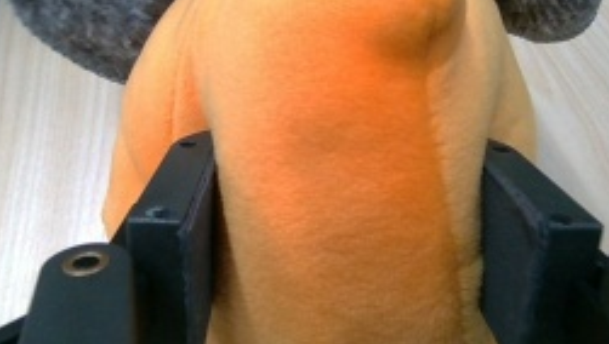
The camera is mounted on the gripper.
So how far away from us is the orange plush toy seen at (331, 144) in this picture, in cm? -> That's 7.7 centimetres.
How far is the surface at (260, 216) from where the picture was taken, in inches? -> 3.2 inches.
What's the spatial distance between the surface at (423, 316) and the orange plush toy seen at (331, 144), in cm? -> Approximately 3.0 centimetres.
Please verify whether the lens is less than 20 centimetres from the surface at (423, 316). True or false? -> True.
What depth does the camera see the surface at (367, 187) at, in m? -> Estimated at 0.079 metres.
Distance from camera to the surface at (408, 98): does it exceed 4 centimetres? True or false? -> True.
